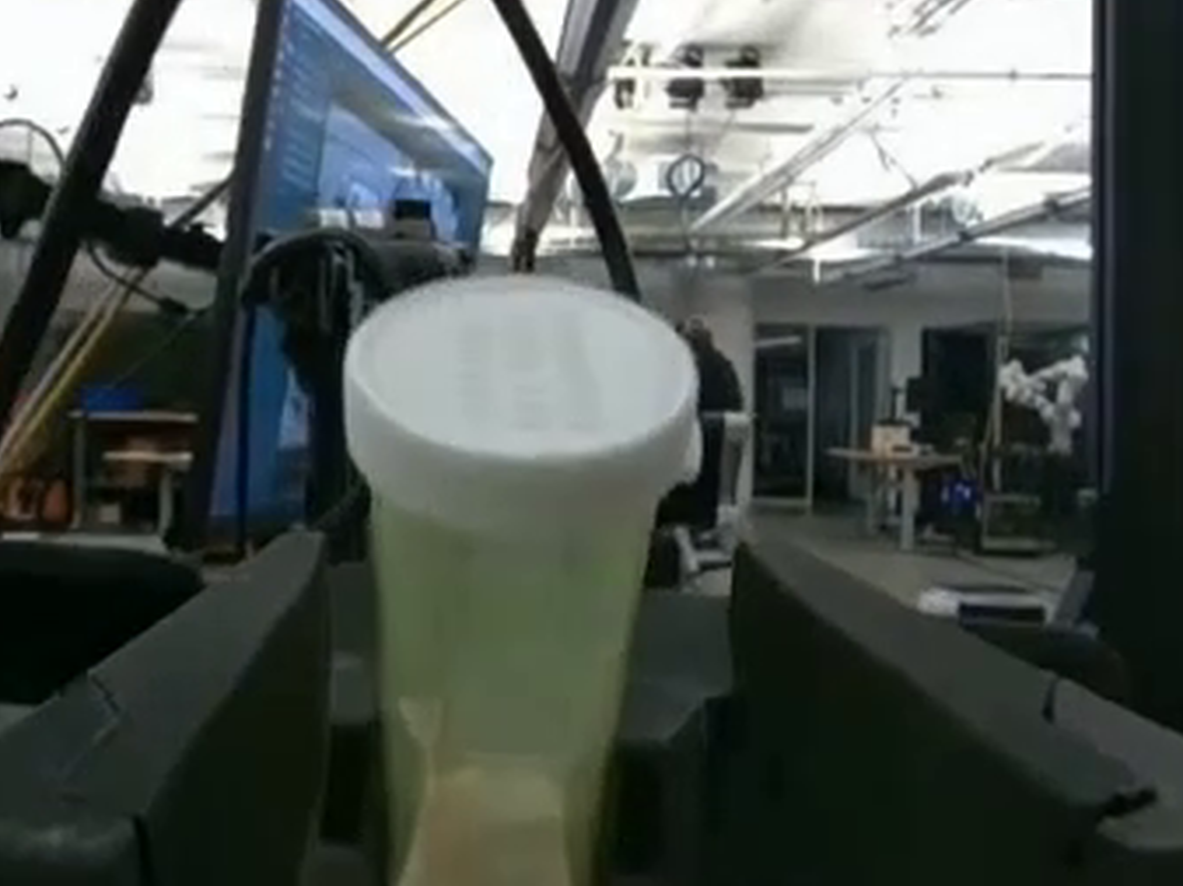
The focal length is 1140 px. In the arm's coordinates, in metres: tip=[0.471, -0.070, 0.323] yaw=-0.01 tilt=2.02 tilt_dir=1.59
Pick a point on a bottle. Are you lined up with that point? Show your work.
Bottle: pixel (509, 618)
Spot straight below the gripper: (525, 856)
Offset right in the image ≈ -0.004 m
Offset up in the image ≈ -0.021 m, after correcting for the viewing angle (in raw pixels, the point is above the landing spot)
Image right, in the arm's axes = (cos(yaw), sin(yaw)) = (cos(-0.01), sin(-0.01)) = (1.000, -0.010)
Image up, in the arm's axes = (-sin(yaw), cos(yaw)) = (0.010, 1.000)
Move = offset right × image right + offset up × image up = -0.004 × (1.000, -0.010) + (-0.021) × (0.010, 1.000) = (-0.004, -0.021) m
Target = tip + move = (0.471, -0.070) + (-0.004, -0.021) = (0.467, -0.091) m
Length of the move = √((-0.004)² + (-0.021)²) = 0.021 m
Lined up (within 0.02 m)? 0.021 ≥ 0.02, so no
